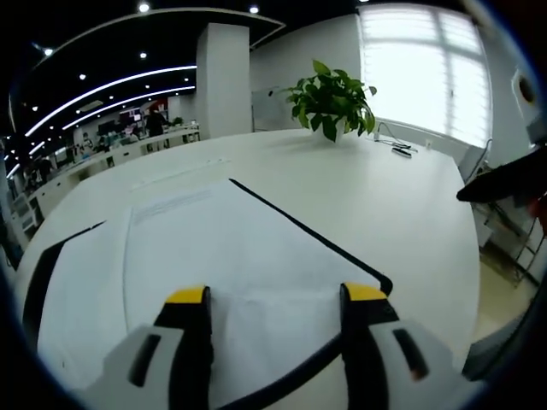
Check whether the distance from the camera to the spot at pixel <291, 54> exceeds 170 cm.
Yes
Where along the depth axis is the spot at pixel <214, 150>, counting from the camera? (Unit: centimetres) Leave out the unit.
63.0
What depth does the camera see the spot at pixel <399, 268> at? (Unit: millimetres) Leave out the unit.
136
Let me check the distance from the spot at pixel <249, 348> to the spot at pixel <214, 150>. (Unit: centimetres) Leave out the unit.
65.9
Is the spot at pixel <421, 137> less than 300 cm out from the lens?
Yes
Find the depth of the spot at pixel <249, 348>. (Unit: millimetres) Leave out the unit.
77
